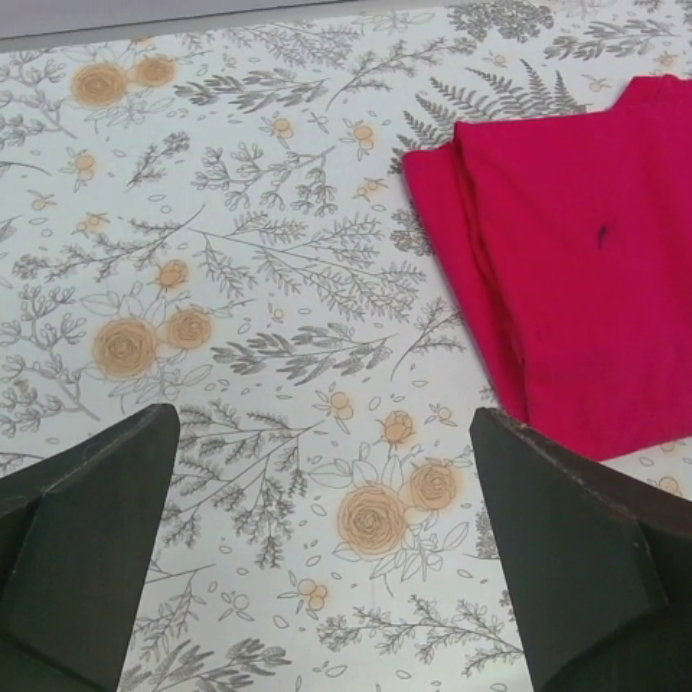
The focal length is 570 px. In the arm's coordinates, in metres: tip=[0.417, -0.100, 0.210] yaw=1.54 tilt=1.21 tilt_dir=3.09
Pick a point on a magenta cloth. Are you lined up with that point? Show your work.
Magenta cloth: pixel (617, 245)
Going straight down, the gripper lands at: (311, 489)
Offset right in the image ≈ 0.191 m
Offset up in the image ≈ 0.148 m
Image right, in the arm's axes = (cos(yaw), sin(yaw)) = (cos(1.54), sin(1.54)) = (0.031, 1.000)
Image up, in the arm's axes = (-sin(yaw), cos(yaw)) = (-1.000, 0.031)
Move = offset right * image right + offset up * image up = 0.191 * (0.031, 1.000) + 0.148 * (-1.000, 0.031) = (-0.142, 0.196) m
Target = tip + move = (0.417, -0.100) + (-0.142, 0.196) = (0.275, 0.096) m
Distance to move = sqrt((-0.142)^2 + 0.196^2) = 0.242 m
Lined up (within 0.02 m)? 0.242 >= 0.02, so no
